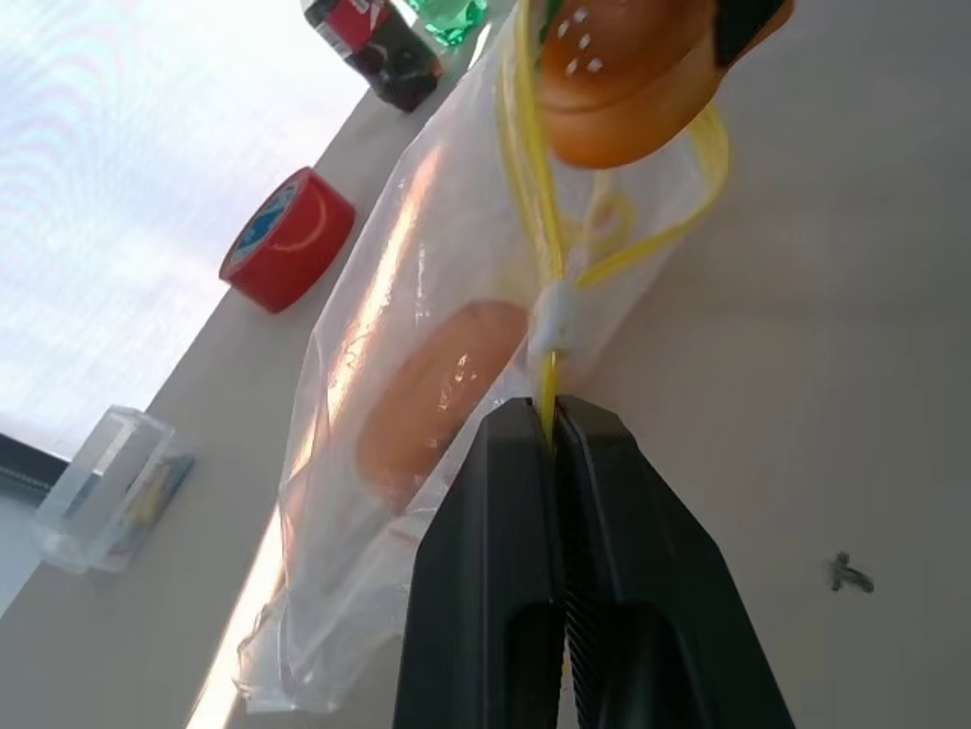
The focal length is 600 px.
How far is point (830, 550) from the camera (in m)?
0.119
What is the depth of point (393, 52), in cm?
49.4
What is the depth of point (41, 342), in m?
0.717
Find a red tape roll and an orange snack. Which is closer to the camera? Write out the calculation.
Red tape roll: pixel (289, 243), depth ≈ 43.7 cm
Orange snack: pixel (433, 394), depth ≈ 20.1 cm
Comparison: 20.1 < 43.7
Answer: orange snack
